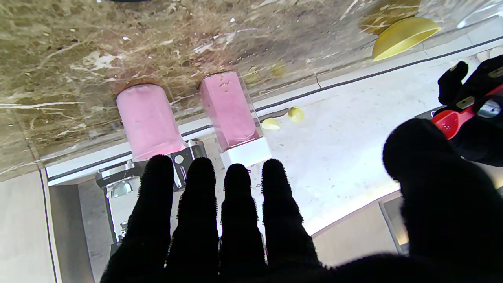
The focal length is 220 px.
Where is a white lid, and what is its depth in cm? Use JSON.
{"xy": [248, 153], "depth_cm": 29.2}
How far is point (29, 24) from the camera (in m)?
0.125
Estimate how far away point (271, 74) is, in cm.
38.0
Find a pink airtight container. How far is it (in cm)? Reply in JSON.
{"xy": [152, 134], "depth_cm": 24.3}
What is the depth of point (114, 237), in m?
0.468
